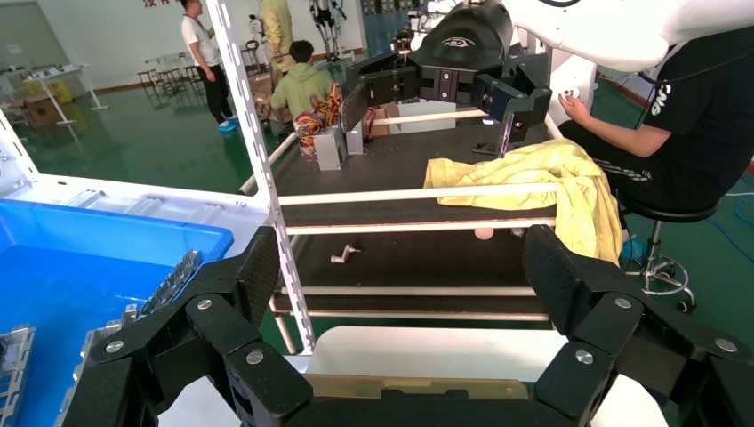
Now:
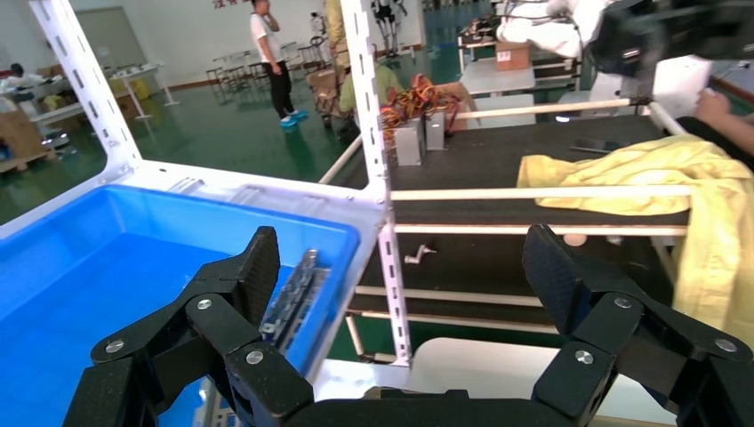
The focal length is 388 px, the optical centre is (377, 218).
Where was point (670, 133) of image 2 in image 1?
[552, 137]
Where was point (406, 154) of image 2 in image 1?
[327, 159]
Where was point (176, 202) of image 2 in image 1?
[67, 214]
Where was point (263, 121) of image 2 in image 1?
[201, 126]
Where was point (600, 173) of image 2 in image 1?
[489, 174]
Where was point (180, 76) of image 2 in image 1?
[109, 78]
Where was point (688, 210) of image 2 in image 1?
[556, 204]
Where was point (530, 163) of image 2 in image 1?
[434, 165]
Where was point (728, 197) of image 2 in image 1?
[584, 192]
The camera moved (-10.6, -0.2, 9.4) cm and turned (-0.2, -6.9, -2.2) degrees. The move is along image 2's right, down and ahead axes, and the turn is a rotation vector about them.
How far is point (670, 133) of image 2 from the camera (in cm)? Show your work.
Match in image 1: (552, 137)
Lens distortion: small
Without the rotation = (552, 137) rotated by (0.2, 6.9, 2.2) degrees = (615, 138)
Shift in x = 615 − 670 = -55 px
Pixels from centre = 615 − 377 = 238 px
Depth = (focal length × move right − pixels from centre × move ahead) / shift = (388 × (-10.6) − 238 × 9.4) / (-55) = (-4112.8 − 2237.2) / (-55) = -6350 / (-55) = 115.5 cm
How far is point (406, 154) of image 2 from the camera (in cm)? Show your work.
Match in image 1: (327, 159)
Lens distortion: small
Without the rotation = (327, 159) rotated by (0.2, 6.9, 2.2) degrees = (376, 157)
Shift in x = 376 − 406 = -30 px
Pixels from centre = 376 − 377 = -1 px
Depth = (focal length × move right − pixels from centre × move ahead) / shift = (388 × (-10.6) − (-1) × 9.4) / (-30) = (-4112.8 − (-9.4)) / (-30) = -4103.4 / (-30) = 136.8 cm
